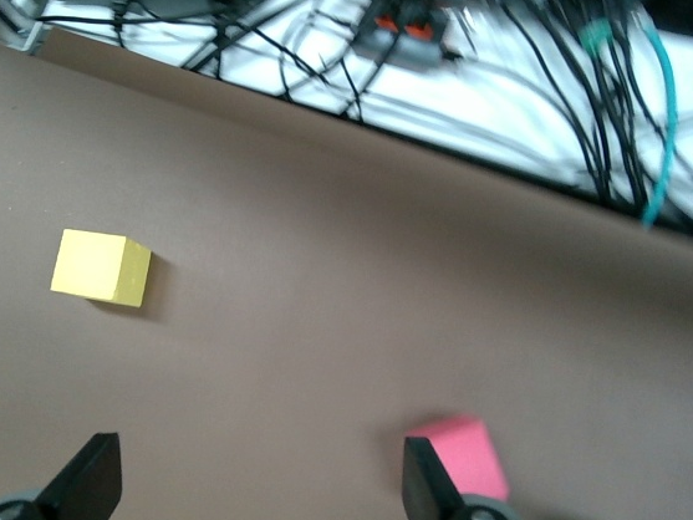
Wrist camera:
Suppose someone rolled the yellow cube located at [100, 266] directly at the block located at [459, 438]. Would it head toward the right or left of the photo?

right

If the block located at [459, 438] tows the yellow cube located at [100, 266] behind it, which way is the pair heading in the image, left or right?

right

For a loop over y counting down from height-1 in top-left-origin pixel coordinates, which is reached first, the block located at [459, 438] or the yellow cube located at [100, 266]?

the block

